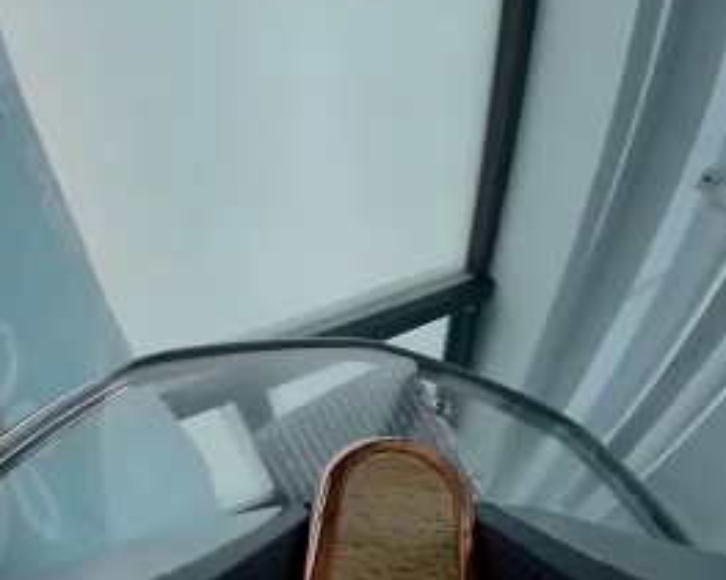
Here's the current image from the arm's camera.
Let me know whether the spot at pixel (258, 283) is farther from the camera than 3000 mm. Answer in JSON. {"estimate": false}
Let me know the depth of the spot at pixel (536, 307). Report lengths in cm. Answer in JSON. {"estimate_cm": 127}
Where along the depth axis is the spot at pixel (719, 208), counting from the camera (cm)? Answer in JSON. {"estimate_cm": 82}
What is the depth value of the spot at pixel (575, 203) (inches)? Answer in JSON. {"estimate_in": 40}
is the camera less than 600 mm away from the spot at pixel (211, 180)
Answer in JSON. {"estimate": false}
